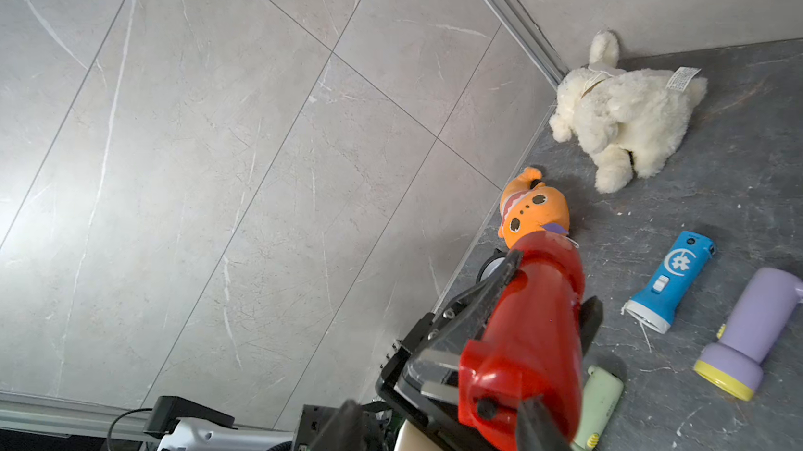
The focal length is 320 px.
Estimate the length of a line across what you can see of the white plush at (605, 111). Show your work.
Physical size ≈ 21.0 cm
Edges: (558, 87), (677, 148)
Size in the image = √((677 − 558)² + (148 − 87)²) = 134 px
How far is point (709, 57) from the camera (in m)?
0.484
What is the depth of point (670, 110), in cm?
42.6
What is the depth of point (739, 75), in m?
0.440
